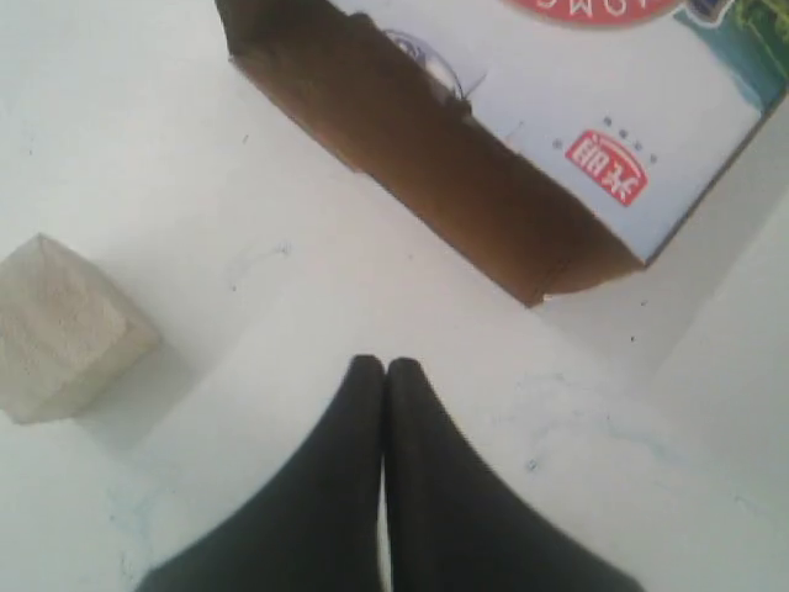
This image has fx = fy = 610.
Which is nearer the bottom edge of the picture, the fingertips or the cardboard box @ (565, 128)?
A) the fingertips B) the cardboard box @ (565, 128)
A)
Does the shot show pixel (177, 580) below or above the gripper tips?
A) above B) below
B)
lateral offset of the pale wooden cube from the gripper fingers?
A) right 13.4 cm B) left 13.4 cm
B)
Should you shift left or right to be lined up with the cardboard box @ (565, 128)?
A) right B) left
A)
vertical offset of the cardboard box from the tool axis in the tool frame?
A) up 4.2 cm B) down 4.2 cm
A)
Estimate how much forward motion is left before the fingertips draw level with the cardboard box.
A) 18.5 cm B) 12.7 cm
B)
